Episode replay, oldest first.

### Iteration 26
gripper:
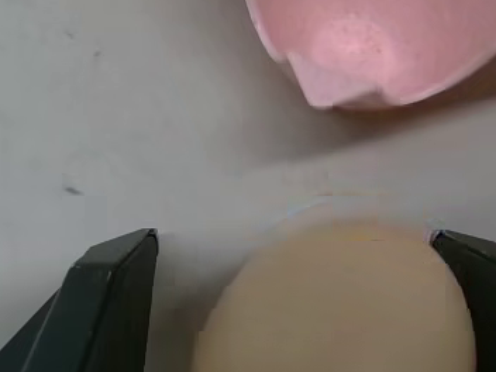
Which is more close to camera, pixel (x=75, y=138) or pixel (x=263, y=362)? Looks like pixel (x=263, y=362).
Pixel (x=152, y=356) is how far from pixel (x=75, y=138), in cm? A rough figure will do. My estimate is 5 centimeters.

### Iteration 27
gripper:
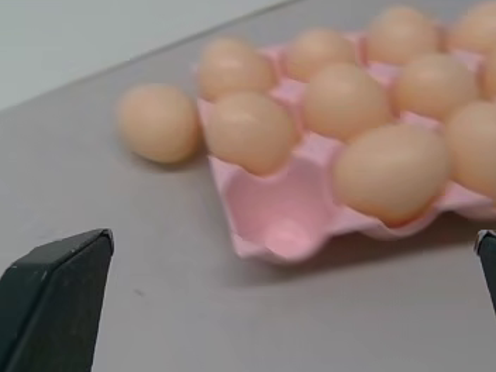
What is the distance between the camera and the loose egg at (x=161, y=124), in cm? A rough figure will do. The depth is 27 centimeters.
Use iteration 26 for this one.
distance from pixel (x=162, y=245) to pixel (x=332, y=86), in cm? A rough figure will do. My estimate is 4 centimeters.
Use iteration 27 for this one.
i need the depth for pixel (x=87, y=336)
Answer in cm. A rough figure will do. Its depth is about 9 centimeters.
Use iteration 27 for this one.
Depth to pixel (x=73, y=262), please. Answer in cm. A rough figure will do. 8 centimeters or so.
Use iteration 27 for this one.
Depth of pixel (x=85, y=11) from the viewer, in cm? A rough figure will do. Roughly 40 centimeters.
